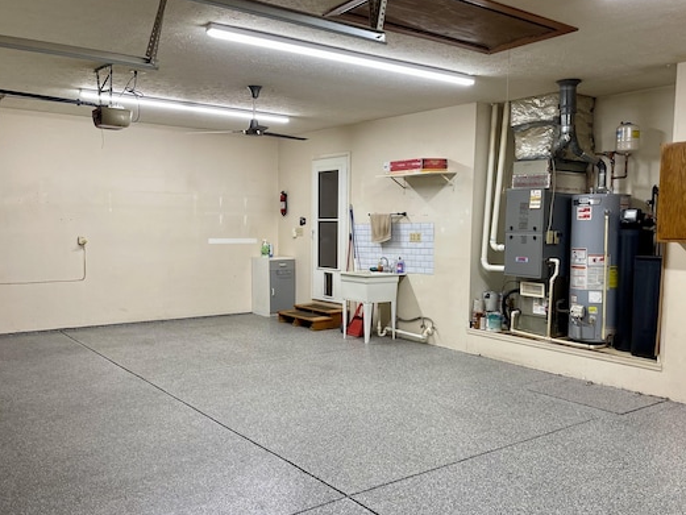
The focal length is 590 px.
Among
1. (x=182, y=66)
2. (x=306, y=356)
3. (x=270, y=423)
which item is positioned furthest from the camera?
(x=306, y=356)

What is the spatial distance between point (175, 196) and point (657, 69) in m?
6.16

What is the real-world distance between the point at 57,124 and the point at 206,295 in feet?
9.98

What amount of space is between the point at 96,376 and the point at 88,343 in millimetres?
1621

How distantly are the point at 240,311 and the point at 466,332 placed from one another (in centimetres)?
401

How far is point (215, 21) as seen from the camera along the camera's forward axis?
3874 millimetres

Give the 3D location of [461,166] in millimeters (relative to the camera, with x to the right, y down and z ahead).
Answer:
(1318, -1008, 6540)

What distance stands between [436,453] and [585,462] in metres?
0.87

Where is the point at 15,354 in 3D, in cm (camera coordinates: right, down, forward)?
(-346, 103, 614)

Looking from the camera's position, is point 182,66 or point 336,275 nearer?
point 182,66

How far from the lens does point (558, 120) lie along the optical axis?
5689mm

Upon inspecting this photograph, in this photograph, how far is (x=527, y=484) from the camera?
315cm

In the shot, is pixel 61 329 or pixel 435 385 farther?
pixel 61 329

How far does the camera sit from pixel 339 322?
7973 millimetres

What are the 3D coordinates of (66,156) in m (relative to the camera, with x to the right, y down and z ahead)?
(-3.52, -1.29, 7.50)

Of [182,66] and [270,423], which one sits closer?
[270,423]

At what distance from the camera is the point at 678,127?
470 centimetres

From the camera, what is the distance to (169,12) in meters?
3.70

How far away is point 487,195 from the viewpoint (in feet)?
21.1

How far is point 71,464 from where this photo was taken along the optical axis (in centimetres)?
338

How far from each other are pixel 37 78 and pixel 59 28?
180 centimetres

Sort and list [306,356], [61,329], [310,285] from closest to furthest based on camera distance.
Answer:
1. [306,356]
2. [61,329]
3. [310,285]

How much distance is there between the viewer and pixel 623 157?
19.2ft
